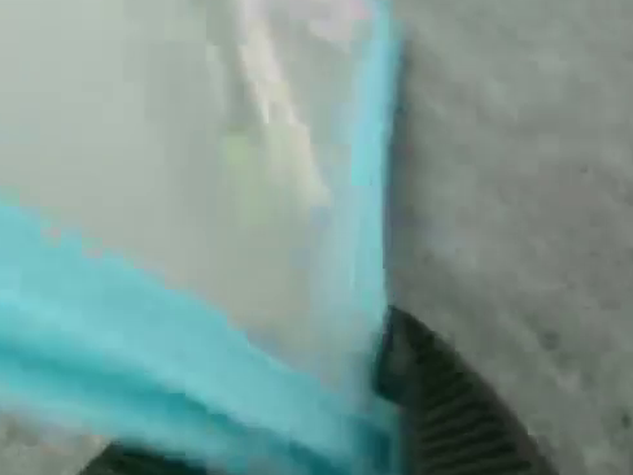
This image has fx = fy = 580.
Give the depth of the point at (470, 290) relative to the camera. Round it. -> 0.20 metres
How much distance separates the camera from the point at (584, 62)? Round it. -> 0.24 metres
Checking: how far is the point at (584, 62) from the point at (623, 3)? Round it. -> 0.04 metres
